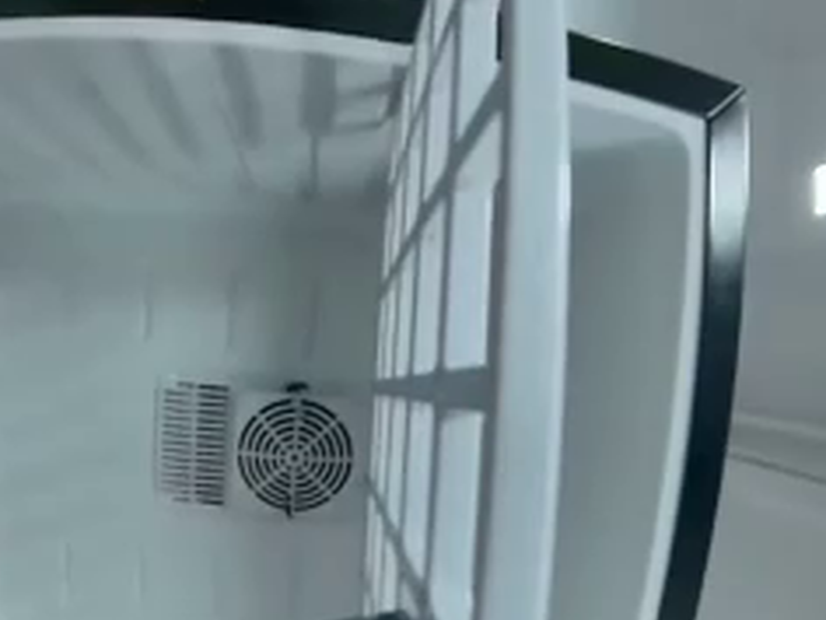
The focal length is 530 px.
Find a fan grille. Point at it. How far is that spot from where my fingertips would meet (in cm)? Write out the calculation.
Where the fingertips would meet: at (465, 596), depth ≈ 11.0 cm
Fan grille: at (253, 450), depth ≈ 35.1 cm
Ahead = object depth - fingertip depth = 35.1 - 11.0 = 24.1 cm
Right of the fingertips ≈ -12.9 cm
Down from the fingertips ≈ 1.3 cm
Total distance = sqrt(ahead^2 + right^2 + down^2) = sqrt(24.1^2 + (-12.9)^2 + 1.3^2) = 27.4 cm
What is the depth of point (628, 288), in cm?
21.7
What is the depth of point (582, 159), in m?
0.216
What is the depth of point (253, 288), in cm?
35.0
